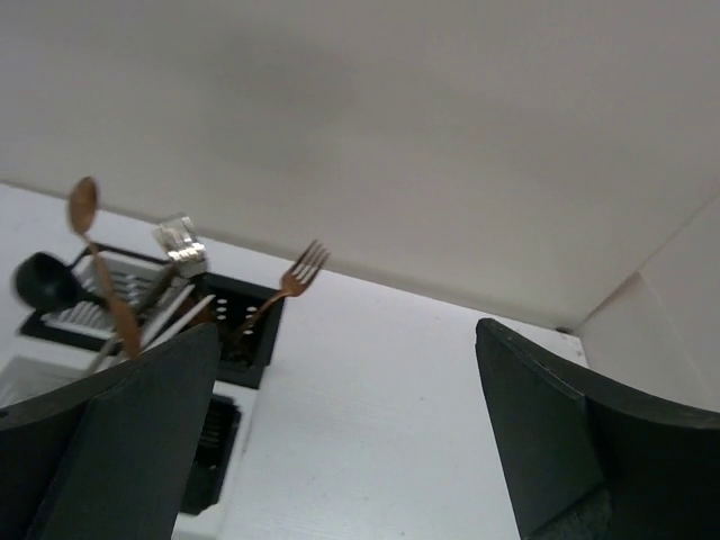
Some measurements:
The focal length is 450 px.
How big is the sideways gap from the hand to the copper fork, and which way?
=> left 5.3cm
For alignment with the copper-brown spoon, what lateral step should the arm take?
=> left 23.4cm
what is distance of the copper fork to the camera
=> about 41.9cm
